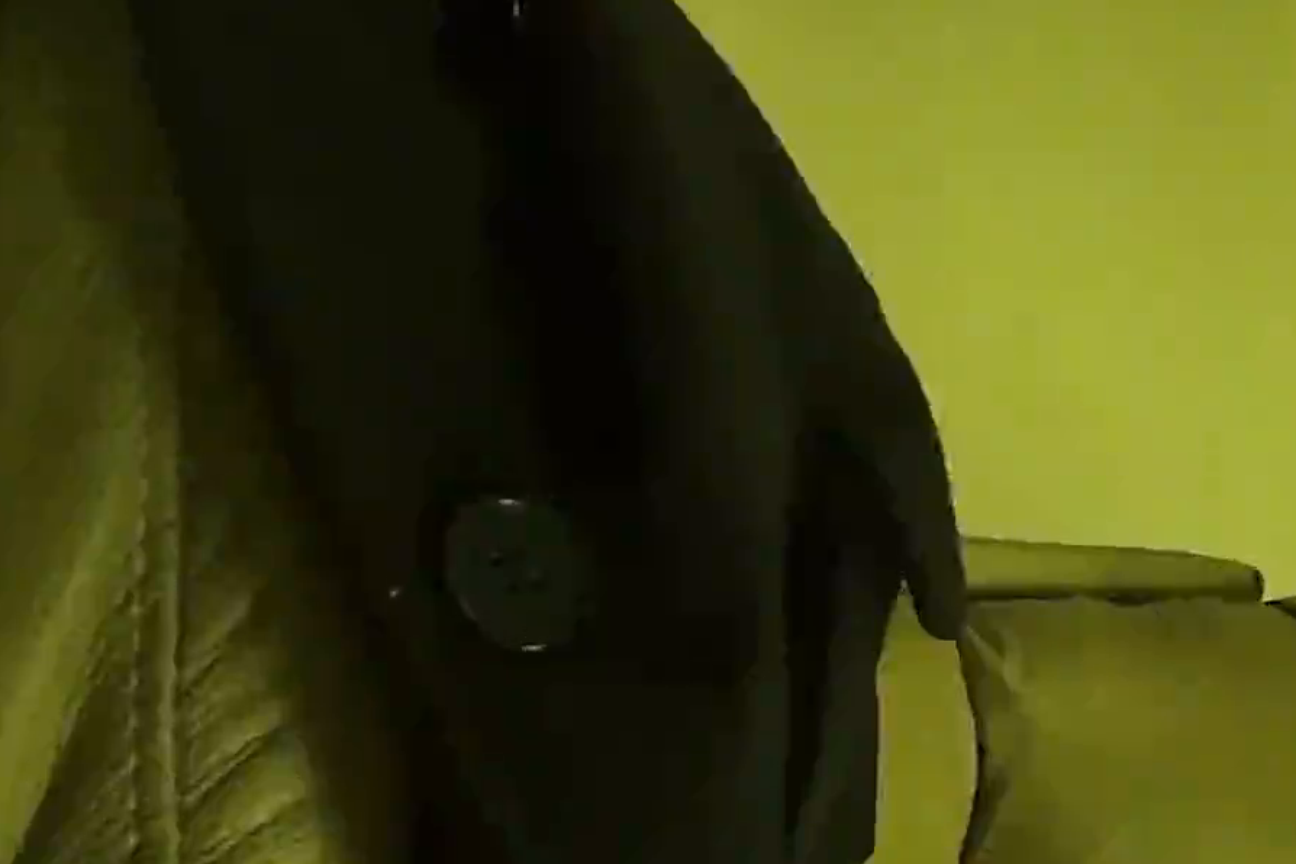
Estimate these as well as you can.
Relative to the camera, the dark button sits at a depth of 6.9 inches.
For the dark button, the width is 0.8 inches.
